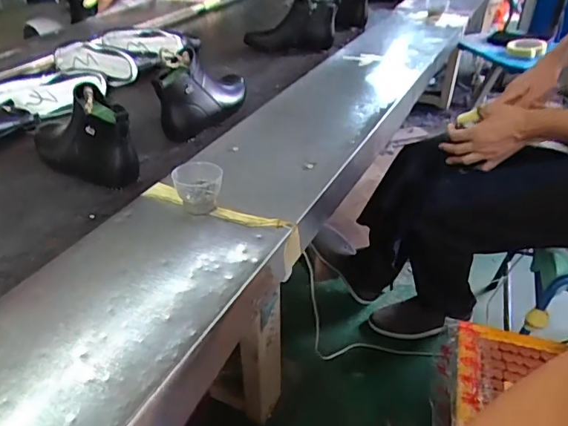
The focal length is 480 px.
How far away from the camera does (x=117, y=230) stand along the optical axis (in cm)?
57.6

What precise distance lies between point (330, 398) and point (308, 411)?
0.061 meters

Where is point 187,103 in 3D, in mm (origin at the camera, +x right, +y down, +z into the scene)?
(-180, -203, 875)

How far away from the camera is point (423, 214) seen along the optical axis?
3.412 ft

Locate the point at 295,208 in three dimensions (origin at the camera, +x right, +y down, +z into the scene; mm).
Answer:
(23, -8, 974)

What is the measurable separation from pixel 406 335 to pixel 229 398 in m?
0.484

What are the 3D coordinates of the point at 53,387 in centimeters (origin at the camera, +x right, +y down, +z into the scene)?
(-20.3, 15.3, 40.5)

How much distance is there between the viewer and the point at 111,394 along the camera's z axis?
1.325 feet

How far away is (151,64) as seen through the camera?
1.180m

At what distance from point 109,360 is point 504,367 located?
541mm

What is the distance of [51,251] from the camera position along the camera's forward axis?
60.6 cm

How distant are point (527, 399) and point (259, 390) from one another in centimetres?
76.1

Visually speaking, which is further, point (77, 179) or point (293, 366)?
point (293, 366)

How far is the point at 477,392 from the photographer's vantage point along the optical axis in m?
0.661

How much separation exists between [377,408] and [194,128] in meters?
0.745

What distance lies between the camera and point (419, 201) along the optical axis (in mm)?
1041

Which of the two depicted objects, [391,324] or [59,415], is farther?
[391,324]

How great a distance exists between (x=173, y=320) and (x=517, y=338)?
20.64 inches

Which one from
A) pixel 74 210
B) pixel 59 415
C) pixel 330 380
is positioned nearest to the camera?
pixel 59 415

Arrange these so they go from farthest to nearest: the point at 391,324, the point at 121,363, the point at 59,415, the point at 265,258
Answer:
1. the point at 391,324
2. the point at 265,258
3. the point at 121,363
4. the point at 59,415

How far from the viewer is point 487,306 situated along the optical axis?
4.074 feet

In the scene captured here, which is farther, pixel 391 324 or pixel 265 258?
pixel 391 324

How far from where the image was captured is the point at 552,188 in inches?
33.30
